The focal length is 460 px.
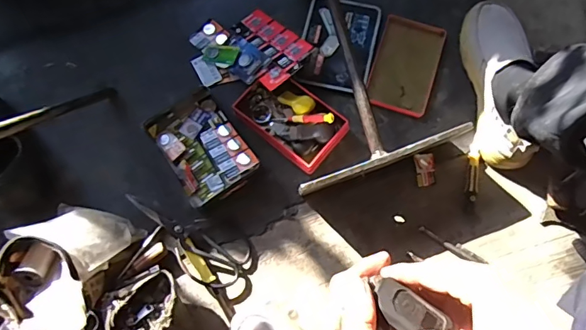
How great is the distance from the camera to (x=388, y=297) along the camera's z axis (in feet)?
1.119

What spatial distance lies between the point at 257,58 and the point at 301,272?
320mm

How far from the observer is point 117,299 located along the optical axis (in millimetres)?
580

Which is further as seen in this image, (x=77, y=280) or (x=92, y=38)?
(x=92, y=38)

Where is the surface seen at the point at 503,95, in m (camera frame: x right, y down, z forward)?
(0.285, -0.094, 0.615)

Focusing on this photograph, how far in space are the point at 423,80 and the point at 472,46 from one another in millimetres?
87

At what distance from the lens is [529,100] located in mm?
542

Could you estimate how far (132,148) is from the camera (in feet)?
2.273

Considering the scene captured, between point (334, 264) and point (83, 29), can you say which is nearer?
point (334, 264)

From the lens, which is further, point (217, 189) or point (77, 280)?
point (217, 189)

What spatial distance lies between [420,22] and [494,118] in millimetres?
200

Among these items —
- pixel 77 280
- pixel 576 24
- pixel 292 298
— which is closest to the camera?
pixel 77 280

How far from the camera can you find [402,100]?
2.318 ft

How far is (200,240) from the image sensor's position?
65.7 centimetres

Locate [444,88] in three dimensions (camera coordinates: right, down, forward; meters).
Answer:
(0.234, -0.118, 0.706)

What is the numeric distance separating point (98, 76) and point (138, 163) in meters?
0.157

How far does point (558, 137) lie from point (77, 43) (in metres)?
0.696

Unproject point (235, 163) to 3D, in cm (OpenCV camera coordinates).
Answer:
(-8.2, -0.3, 66.3)

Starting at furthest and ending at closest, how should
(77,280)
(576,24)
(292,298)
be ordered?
(576,24), (292,298), (77,280)

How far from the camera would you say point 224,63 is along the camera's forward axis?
708 millimetres

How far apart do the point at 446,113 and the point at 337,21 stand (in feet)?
0.715

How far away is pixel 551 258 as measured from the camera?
25.60 inches

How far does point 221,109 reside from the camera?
70.0cm
